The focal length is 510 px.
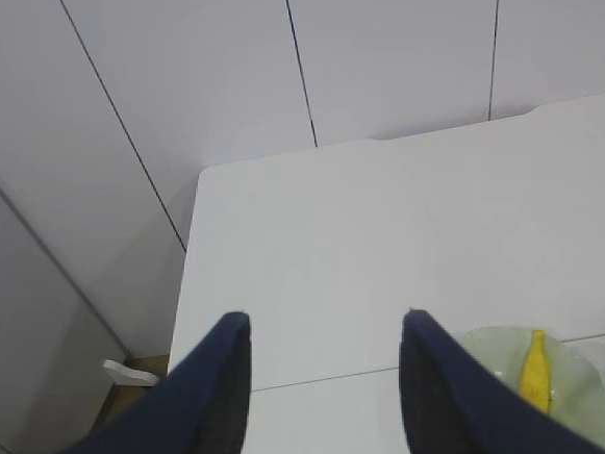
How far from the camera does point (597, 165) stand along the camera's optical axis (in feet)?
3.22

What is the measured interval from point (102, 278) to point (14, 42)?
69.4 cm

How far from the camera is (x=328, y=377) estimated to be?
764 millimetres

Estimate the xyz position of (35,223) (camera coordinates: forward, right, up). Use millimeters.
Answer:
(1306, -665, 10)

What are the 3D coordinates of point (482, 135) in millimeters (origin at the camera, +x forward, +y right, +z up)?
(1115, 396, 200)

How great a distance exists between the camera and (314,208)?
3.428ft

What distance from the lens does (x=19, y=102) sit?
1072mm

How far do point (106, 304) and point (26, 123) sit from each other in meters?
0.63

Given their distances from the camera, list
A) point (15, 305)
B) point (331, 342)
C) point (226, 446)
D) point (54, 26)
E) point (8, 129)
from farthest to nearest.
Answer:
1. point (15, 305)
2. point (8, 129)
3. point (54, 26)
4. point (331, 342)
5. point (226, 446)

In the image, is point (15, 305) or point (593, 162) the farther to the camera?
point (15, 305)

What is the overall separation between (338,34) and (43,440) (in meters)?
1.22

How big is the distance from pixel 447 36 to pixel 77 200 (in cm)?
93.0

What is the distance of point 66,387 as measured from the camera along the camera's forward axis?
1.44m

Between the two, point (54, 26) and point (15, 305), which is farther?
point (15, 305)

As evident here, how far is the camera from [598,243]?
33.30 inches

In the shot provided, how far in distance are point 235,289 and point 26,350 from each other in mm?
689

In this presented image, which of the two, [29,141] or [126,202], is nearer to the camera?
[29,141]

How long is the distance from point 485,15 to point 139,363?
1471mm

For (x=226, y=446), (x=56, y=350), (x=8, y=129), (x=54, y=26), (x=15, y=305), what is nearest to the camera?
(x=226, y=446)

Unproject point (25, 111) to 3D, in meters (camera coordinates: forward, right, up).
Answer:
(1.088, -0.578, 0.241)

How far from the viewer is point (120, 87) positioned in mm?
1065

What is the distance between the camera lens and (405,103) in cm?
113.2

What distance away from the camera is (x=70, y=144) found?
115.0 centimetres
